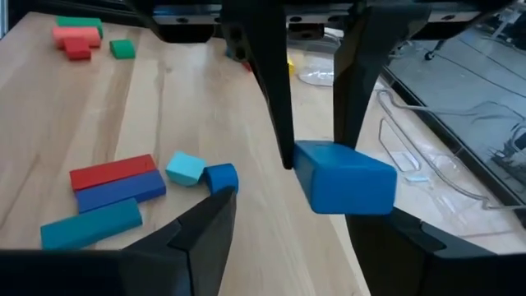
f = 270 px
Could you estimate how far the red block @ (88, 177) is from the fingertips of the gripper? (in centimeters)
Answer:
23.4
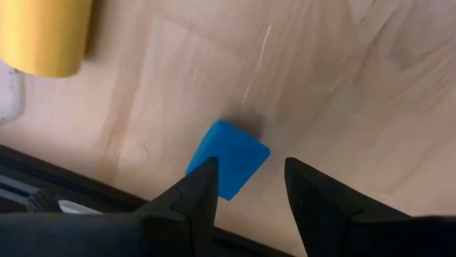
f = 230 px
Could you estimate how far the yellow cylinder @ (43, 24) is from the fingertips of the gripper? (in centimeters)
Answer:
10.2
